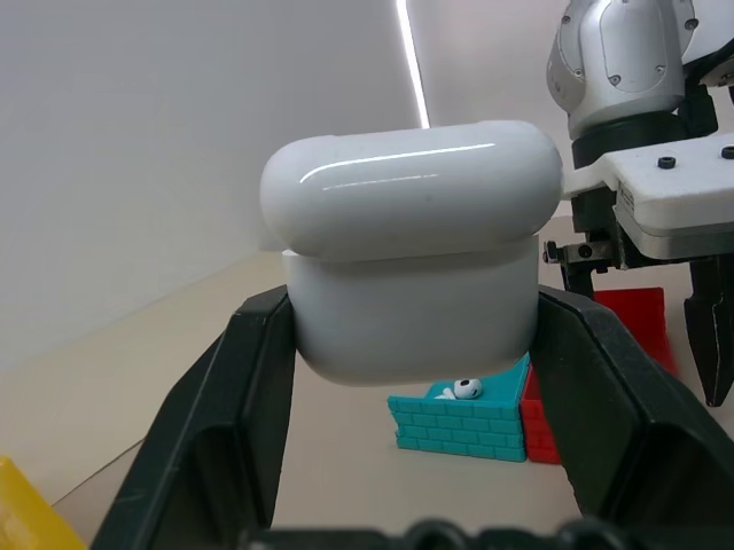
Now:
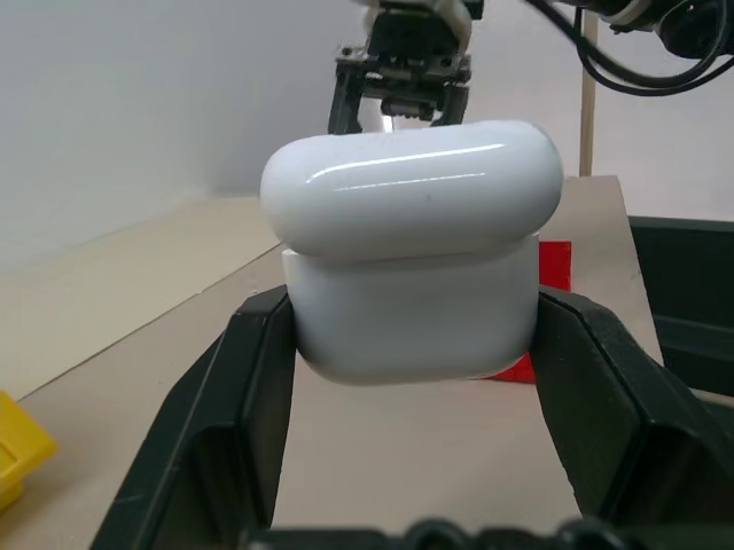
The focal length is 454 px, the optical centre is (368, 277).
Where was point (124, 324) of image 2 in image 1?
hidden
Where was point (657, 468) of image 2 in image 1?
on the gripper
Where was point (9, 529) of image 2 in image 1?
out of view
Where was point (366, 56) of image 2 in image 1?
moved
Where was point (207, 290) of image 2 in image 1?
hidden
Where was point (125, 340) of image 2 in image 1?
hidden
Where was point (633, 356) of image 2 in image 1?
on the gripper
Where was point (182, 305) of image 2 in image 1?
hidden
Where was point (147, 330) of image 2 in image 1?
hidden
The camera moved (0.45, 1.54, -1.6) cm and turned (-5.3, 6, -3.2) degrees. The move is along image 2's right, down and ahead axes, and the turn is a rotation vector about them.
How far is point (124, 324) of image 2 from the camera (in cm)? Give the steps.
Same point in image 1: hidden, so can't triangulate
Depth by eye ≈ 38.3 cm
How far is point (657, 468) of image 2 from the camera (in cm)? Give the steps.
Same point in image 1: it moves with the camera, so can't triangulate
Depth by eye ≈ 6.0 cm
